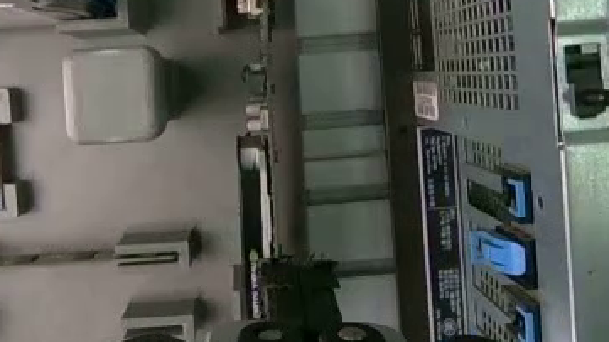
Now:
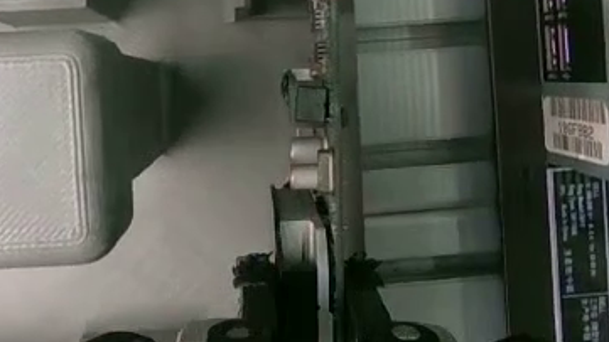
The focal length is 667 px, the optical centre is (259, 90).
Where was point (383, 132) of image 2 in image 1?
[317, 105]
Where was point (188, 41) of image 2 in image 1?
[189, 47]
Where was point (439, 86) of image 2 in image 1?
[352, 75]
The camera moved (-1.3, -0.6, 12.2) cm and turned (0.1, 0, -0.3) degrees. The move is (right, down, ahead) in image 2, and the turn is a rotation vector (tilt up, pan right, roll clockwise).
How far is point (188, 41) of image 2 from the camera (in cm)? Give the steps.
In image 1: (189, 47)
Lens distortion: small
Without the rotation = (189, 47) rotated by (-0.1, 0, 0.3) degrees = (189, 48)
Shift in y = 48 - 41 = 7 px, too small to triangulate
Depth ≈ 21.9 cm
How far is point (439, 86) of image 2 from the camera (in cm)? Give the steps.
In image 1: (352, 75)
Lens distortion: small
Without the rotation = (352, 75) rotated by (-0.1, 0, 0.3) degrees = (352, 77)
Shift in x = 352 - 439 = -87 px
Pixels from centre = 352 - 259 = 93 px
Depth = (focal length * move right - pixels from centre * move ahead) / shift = (667 * (-1.3) - 93 * 12.2) / (-87) = (-867.1 - 1134.6) / (-87) = -2001.7 / (-87) = 23.0 cm
